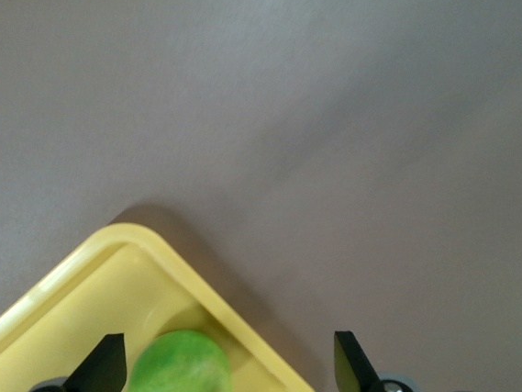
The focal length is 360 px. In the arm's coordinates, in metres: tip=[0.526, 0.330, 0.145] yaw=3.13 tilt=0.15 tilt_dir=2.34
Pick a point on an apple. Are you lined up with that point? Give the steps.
Apple: pixel (181, 381)
Going straight down, the gripper lands at: (221, 243)
Error right in the image ~ -0.033 m
Error up in the image ~ -0.079 m
Image right, in the arm's axes = (cos(yaw), sin(yaw)) = (cos(3.13), sin(3.13)) = (-1.000, 0.012)
Image up, in the arm's axes = (-sin(yaw), cos(yaw)) = (-0.012, -1.000)
Move = error right * image right + error up * image up = -0.033 * (-1.000, 0.012) + (-0.079) * (-0.012, -1.000) = (0.034, 0.079) m
Goal = tip + move = (0.526, 0.330) + (0.034, 0.079) = (0.560, 0.409) m
Distance to move = sqrt(0.034**2 + 0.079**2) = 0.086 m
Lined up (within 0.02 m)? 0.086 >= 0.02, so no
